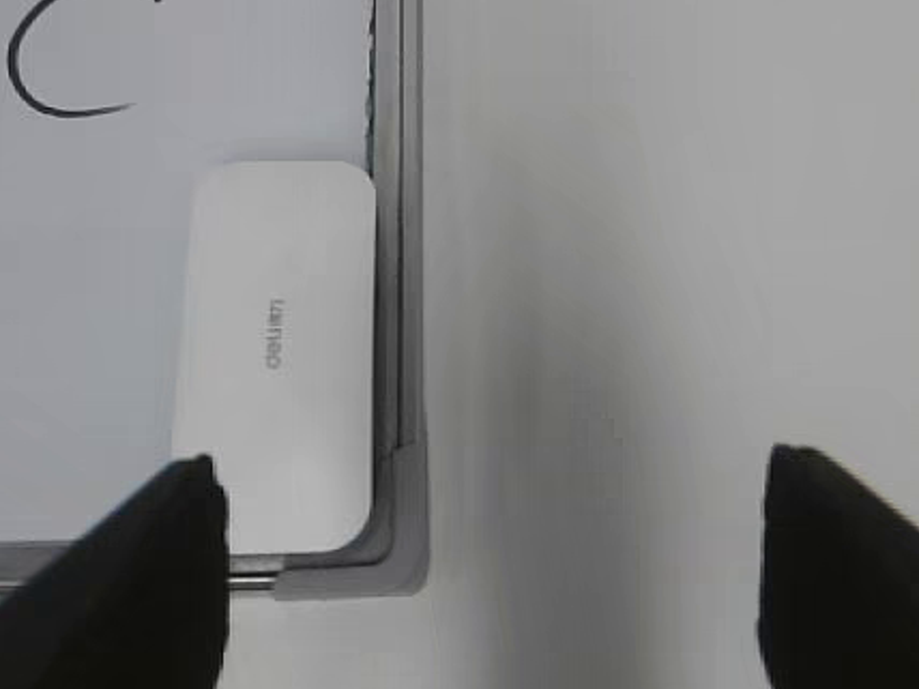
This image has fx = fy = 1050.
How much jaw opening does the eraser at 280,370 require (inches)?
That'd be about 2.5 inches.
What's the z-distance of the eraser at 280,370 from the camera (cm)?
It's about 34.0 centimeters away.
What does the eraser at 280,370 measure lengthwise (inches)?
About 5.3 inches.
